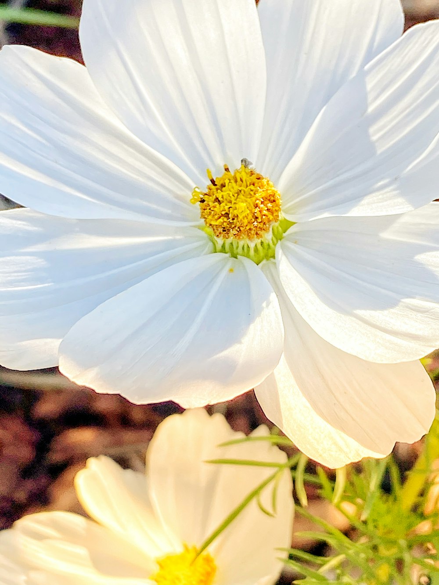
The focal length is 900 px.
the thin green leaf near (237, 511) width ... 0.1 cm
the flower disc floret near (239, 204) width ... 1.3 cm
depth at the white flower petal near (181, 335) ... 12.5 cm
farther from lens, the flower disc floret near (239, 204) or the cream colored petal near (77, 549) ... the cream colored petal
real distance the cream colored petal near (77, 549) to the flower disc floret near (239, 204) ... 8.2 cm
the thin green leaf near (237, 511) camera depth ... 15.0 cm
